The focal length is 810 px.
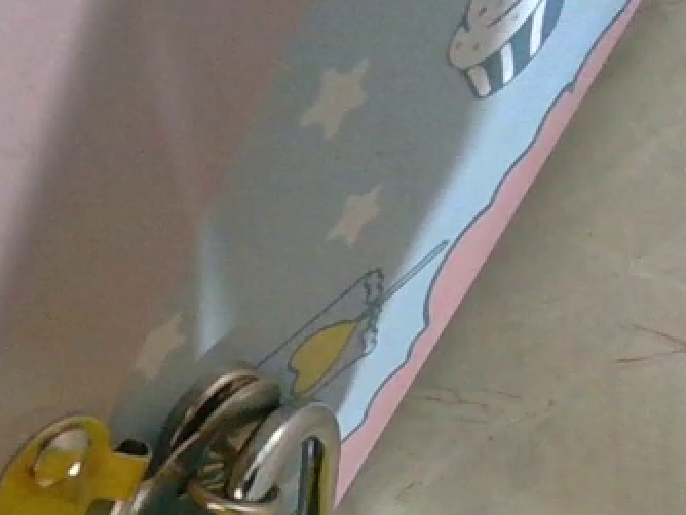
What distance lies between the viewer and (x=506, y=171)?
0.328 ft

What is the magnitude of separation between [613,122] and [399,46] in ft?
0.17

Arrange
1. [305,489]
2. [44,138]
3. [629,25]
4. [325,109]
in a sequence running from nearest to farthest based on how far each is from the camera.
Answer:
1. [44,138]
2. [325,109]
3. [305,489]
4. [629,25]

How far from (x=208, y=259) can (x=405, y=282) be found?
0.119ft

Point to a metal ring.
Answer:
(208, 421)

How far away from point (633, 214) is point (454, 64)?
1.73 inches

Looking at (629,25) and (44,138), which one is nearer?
(44,138)

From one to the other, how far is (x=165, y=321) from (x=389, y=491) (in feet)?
0.25

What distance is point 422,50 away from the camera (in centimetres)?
7.2

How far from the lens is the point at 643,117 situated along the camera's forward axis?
4.29 inches

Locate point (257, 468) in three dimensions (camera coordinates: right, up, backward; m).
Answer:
(-0.008, -0.020, -0.074)

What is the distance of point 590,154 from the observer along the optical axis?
112mm

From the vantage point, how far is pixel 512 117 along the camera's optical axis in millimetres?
93

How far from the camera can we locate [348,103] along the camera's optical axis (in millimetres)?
67

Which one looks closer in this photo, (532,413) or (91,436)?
(91,436)

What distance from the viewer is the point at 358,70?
6.6 centimetres

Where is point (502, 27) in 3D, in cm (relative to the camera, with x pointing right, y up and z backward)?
(1.5, 2.2, -8.1)

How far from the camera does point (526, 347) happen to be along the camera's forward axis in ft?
0.38
